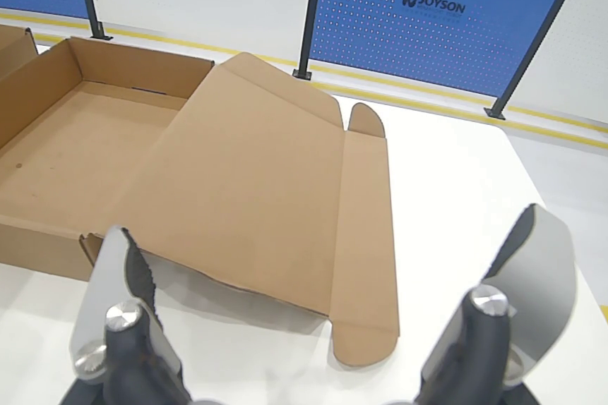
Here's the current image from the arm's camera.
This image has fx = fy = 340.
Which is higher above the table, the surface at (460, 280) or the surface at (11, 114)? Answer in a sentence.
It's the surface at (11, 114).
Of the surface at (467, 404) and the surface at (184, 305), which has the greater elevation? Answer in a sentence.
It's the surface at (467, 404).
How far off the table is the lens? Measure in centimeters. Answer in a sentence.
It's 28.4 cm up.
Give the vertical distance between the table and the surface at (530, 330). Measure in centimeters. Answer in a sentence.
Its height is 21.5 cm.
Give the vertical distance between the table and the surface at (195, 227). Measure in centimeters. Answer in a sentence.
It's 5.0 cm up.
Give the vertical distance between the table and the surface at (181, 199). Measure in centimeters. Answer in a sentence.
It's 5.5 cm up.
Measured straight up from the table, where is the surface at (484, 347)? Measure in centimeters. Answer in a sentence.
It's 21.9 cm up.
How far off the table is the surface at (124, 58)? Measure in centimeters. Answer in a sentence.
Its height is 4.7 cm.
